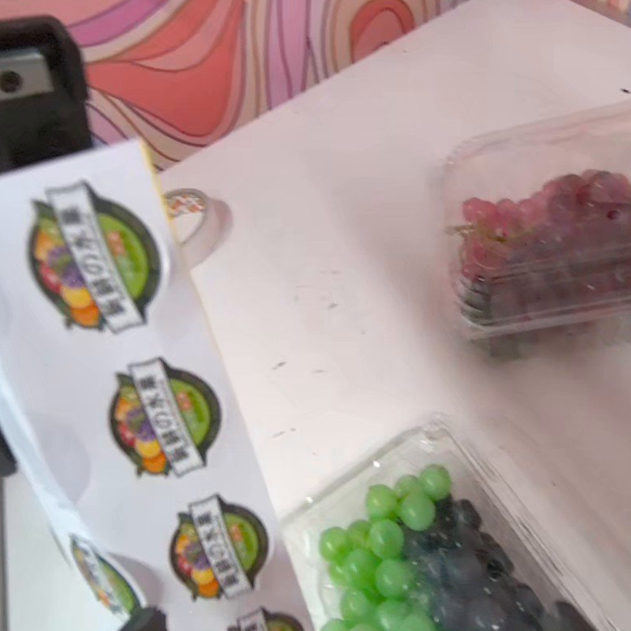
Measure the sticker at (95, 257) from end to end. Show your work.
Physical size ≈ 1.9 cm
Edge pixels: (86, 328), (104, 198)
Size in the image = √((104 - 86)² + (328 - 198)²) = 131 px
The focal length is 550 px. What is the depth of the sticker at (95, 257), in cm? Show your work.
Depth = focal length · physical size / size in the image = 550 · 1.9 / 131 = 8.0 cm
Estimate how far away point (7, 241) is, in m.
0.08
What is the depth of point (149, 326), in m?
0.09
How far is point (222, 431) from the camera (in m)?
0.10
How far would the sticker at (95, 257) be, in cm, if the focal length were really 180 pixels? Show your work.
Depth = focal length · physical size / size in the image = 180 · 1.9 / 131 = 2.6 cm
